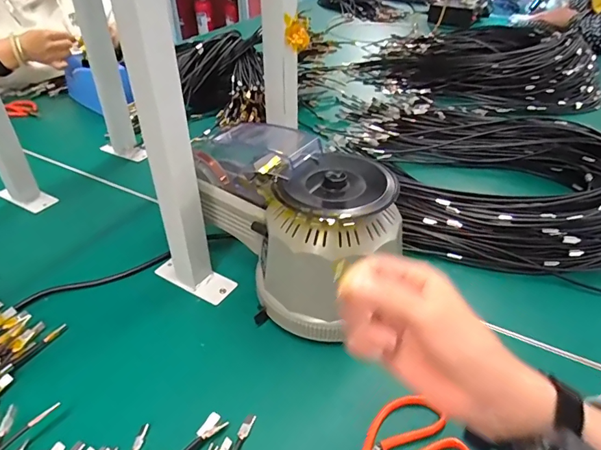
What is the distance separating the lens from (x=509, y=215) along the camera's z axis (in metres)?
0.515

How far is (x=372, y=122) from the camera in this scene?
825 millimetres

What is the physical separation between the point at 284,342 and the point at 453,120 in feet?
1.836

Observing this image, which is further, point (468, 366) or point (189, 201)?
point (189, 201)

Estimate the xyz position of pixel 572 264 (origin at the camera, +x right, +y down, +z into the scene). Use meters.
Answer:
(0.321, 0.047, 0.505)

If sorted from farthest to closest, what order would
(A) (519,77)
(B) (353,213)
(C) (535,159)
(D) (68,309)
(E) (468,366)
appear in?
1. (A) (519,77)
2. (C) (535,159)
3. (D) (68,309)
4. (B) (353,213)
5. (E) (468,366)

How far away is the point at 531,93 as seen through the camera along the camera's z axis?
93.7cm

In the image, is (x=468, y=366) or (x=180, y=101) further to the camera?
(x=180, y=101)

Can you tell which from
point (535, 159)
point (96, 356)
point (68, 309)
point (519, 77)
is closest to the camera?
point (96, 356)

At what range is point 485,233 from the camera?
0.519m

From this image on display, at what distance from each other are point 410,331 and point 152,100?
0.273 m

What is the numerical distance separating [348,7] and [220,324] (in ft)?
5.380

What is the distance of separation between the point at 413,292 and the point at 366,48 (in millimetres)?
1228

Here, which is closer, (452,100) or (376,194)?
(376,194)

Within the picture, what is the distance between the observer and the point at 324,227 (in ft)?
1.240

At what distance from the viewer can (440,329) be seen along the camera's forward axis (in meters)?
0.250

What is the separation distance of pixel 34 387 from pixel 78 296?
0.119m

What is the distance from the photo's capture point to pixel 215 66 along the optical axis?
908 millimetres

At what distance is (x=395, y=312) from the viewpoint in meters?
0.255

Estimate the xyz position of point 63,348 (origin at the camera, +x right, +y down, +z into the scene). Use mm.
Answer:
(-239, 124, 430)

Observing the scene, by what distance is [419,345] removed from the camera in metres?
0.257

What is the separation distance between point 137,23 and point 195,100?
23.76 inches

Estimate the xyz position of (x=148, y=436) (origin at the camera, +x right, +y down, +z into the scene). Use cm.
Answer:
(-12.6, 17.6, 35.6)
